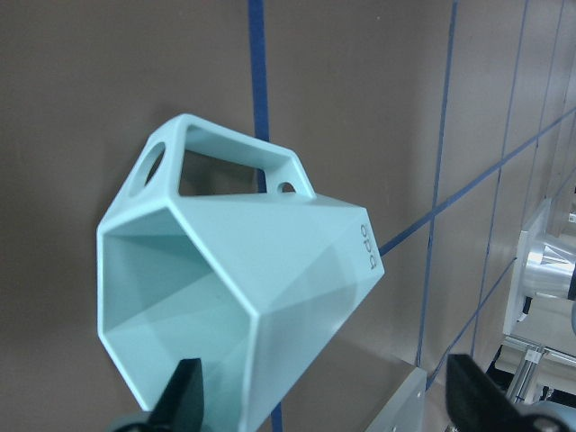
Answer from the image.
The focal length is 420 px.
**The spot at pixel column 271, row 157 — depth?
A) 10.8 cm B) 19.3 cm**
B

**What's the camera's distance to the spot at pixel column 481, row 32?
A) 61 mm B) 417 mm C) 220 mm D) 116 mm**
B

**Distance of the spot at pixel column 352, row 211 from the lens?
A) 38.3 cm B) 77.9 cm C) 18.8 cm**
C

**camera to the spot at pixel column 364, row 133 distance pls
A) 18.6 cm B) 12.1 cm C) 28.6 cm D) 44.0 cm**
C

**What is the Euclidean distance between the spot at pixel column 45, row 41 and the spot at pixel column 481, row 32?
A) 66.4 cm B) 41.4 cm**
B

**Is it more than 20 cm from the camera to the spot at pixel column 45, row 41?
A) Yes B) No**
B

